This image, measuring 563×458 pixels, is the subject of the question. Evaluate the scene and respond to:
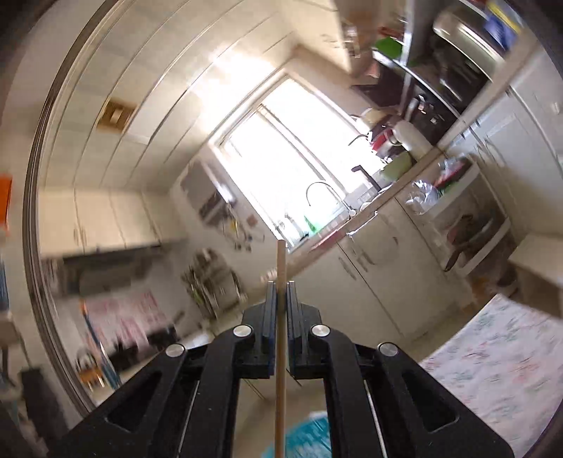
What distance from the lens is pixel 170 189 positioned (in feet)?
7.089

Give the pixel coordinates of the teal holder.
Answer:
[306,437]

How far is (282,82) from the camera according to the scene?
1.724 meters

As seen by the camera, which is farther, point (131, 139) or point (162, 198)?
point (162, 198)

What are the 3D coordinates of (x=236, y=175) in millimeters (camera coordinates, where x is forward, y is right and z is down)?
(1898, -410, -551)

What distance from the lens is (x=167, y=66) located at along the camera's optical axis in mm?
974

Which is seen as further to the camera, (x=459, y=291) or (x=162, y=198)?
(x=162, y=198)

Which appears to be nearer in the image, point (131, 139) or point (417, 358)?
point (417, 358)

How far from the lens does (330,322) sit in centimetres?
108.2

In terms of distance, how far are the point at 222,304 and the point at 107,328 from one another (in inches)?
41.27

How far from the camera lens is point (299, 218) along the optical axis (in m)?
1.736

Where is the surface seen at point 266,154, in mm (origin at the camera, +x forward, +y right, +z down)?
(1829, -134, -730)

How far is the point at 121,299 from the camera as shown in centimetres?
144.4

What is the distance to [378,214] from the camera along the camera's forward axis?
855 millimetres

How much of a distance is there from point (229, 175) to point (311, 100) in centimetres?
100.7

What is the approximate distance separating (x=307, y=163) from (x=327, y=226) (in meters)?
0.541

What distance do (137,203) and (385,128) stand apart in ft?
7.012

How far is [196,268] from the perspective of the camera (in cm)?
195.6
